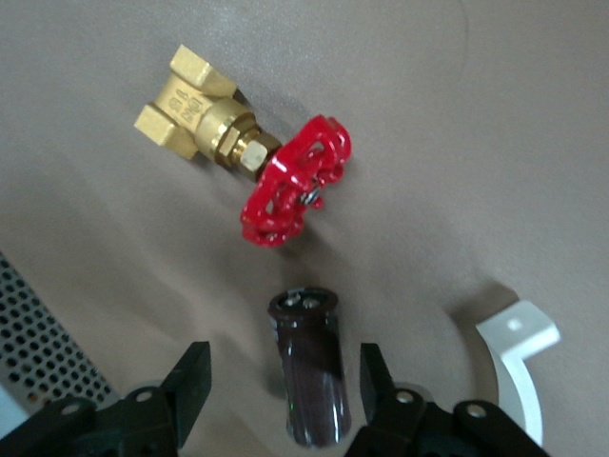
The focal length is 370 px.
**Question:** If I'm looking through this camera, how far away is point (438, 141)? Tell me briefly.
**Answer:** Roughly 0.154 metres from the viewpoint.

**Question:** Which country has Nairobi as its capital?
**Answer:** Kenya

**Question:** Is point (345, 47) or point (51, 437) the nearer one? Tell me briefly.
**Answer:** I'd say point (51, 437).

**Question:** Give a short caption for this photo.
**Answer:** Assorted hardware parts below a black gripper

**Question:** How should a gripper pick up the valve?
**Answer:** Grip it firmly by its solid brass body, since the handwheel may turn.

**Question:** Would point (505, 42) be more than 0.4 metres from the camera in this shot? True or false?
**Answer:** False

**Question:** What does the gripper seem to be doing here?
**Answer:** Lining up to grasp the dark cylinder

**Question:** The red valve at pixel (295, 189) or the capacitor at pixel (309, 376): which one is nearer the camera? Tell me briefly.
**Answer:** The red valve is in front.

